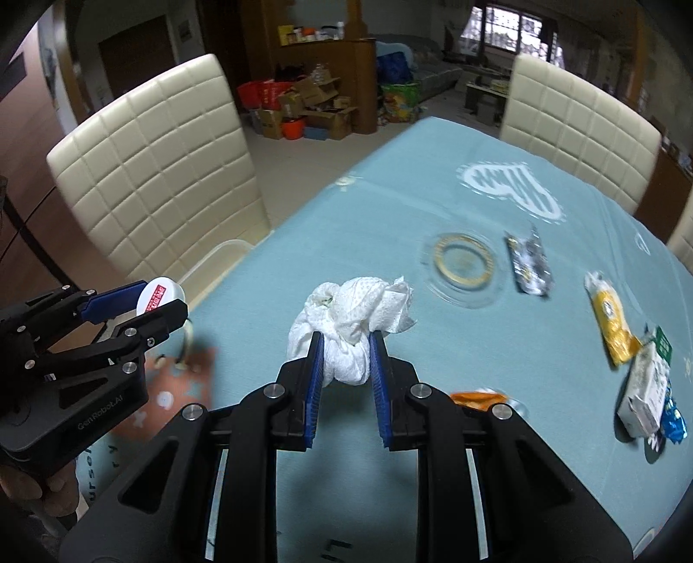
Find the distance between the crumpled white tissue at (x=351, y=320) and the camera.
11.7 cm
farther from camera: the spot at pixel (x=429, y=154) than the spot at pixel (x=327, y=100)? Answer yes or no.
no
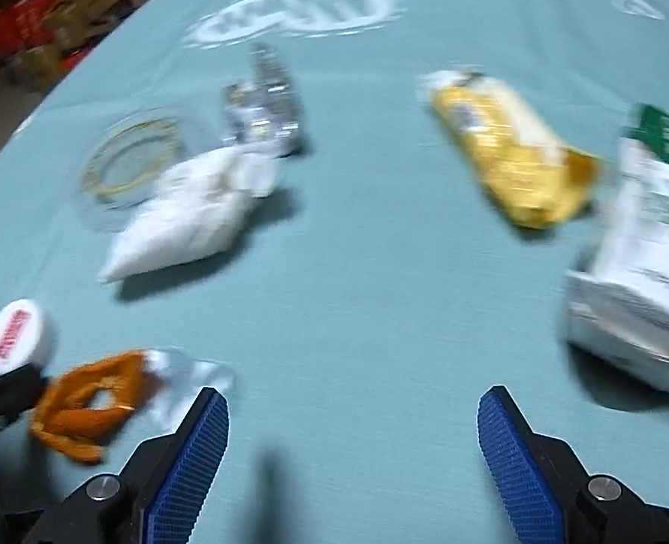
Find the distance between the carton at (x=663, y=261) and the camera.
11.8 cm
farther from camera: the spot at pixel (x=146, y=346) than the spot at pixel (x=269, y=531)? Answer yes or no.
yes
